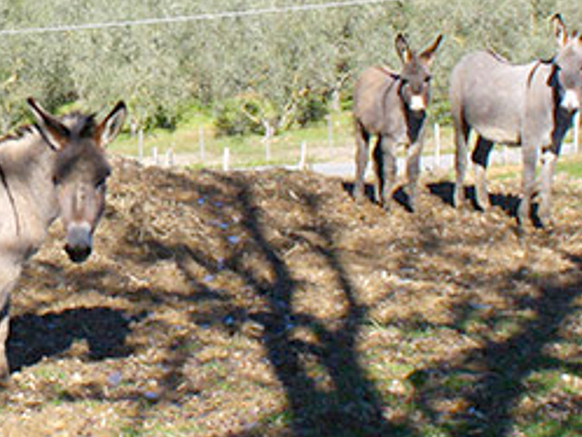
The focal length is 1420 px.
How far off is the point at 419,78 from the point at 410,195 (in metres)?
1.31

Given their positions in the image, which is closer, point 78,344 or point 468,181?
point 78,344

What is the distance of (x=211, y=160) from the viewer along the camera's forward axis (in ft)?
93.8

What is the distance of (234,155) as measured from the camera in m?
29.1

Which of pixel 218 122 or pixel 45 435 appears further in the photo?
pixel 218 122

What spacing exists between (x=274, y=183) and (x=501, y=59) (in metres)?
2.81

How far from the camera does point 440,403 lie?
8.52m

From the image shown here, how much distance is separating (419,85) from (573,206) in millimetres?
2349

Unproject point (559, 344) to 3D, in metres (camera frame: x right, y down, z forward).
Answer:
(1.81, 0.85, 9.97)

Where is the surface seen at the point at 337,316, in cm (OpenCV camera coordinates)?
(33, 72, 1061)

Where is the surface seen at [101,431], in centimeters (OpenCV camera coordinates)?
(-102, 114, 765)

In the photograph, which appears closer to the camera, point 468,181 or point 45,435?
point 45,435

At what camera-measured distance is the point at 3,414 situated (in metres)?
7.77

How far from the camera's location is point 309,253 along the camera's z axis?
12.7m

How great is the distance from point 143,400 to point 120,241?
13.1 feet

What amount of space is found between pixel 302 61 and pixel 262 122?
6.09 ft

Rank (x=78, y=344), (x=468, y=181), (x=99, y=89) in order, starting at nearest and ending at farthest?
(x=78, y=344) → (x=468, y=181) → (x=99, y=89)

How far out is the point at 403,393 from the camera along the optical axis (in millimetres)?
8713

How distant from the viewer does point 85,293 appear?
10819 millimetres

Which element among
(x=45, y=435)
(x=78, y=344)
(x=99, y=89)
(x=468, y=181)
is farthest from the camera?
(x=99, y=89)

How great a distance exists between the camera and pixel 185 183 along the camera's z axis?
47.1ft

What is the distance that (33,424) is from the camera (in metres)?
7.68

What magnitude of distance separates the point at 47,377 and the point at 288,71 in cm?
2491
